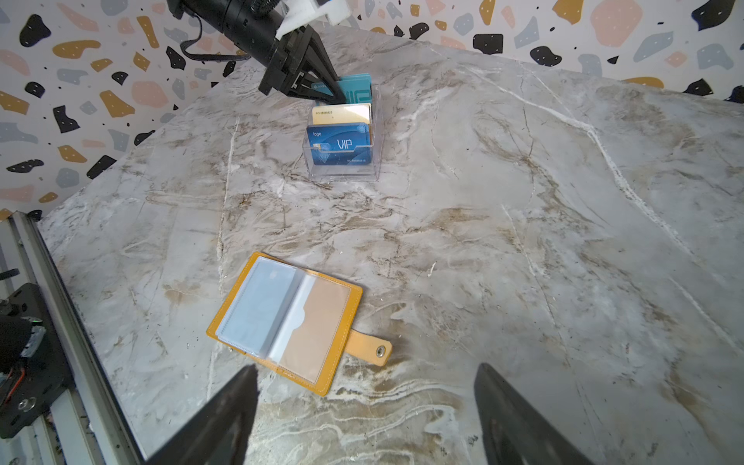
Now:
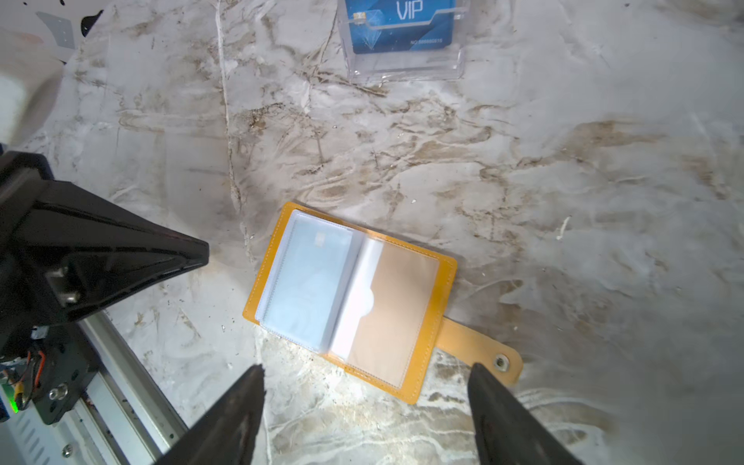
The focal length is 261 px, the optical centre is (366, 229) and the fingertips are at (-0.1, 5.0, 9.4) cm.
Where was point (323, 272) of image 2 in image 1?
[271, 297]
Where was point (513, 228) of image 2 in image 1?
[401, 269]
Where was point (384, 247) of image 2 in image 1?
[316, 280]
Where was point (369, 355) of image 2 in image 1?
[295, 359]
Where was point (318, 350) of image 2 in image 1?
[258, 354]
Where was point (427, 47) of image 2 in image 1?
[357, 163]
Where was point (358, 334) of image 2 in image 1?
[290, 342]
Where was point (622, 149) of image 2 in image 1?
[465, 223]
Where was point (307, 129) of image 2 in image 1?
[278, 206]
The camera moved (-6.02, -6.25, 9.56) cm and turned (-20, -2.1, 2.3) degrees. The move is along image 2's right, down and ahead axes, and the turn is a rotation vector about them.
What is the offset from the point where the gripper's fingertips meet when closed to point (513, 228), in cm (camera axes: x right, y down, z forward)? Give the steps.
In image 1: (401, 269)
Lens distortion: small
Without the rotation = (401, 269) rotated by (20, 2.1, -2.3) degrees = (411, 175)
Shift in x = 411 - 513 = -102 px
Pixels from centre = 411 - 366 = 45 px
Depth = (focal length * move right - pixels from centre * move ahead) / shift = (261 * (-6.02) - 45 * 9.56) / (-102) = (-1571.22 - 430.2) / (-102) = -2001.42 / (-102) = 19.6 cm
Right of the camera = (x - centre x) * depth / focal length = (513 - 366) * 19.6 / 261 = 11.0 cm
Down from the camera = (y - centre y) * depth / focal length = (228 - 229) * 19.6 / 261 = -0.1 cm
From the fingertips = (right, down, depth) - fingertips = (11.0, -0.1, 19.6) - (-0.1, 5.0, 9.4) = (11.1, -5.1, 10.2) cm
Between the fingers? no
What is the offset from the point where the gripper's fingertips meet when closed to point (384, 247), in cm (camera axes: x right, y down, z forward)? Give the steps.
In image 1: (316, 280)
Lens distortion: small
Without the rotation = (316, 280) rotated by (20, 2.1, -2.3) degrees = (327, 190)
Shift in x = 327 - 384 = -57 px
Pixels from centre = 327 - 366 = -39 px
Depth = (focal length * move right - pixels from centre * move ahead) / shift = (261 * (-6.02) - (-39) * 9.56) / (-57) = (-1571.22 - (-372.84)) / (-57) = -1198.38 / (-57) = 21.0 cm
Right of the camera = (x - centre x) * depth / focal length = (384 - 366) * 21.0 / 261 = 1.4 cm
Down from the camera = (y - centre y) * depth / focal length = (247 - 229) * 21.0 / 261 = 1.4 cm
From the fingertips = (right, down, depth) - fingertips = (1.4, 1.4, 21.0) - (-0.1, 5.0, 9.4) = (1.5, -3.6, 11.6) cm
Between the fingers? no
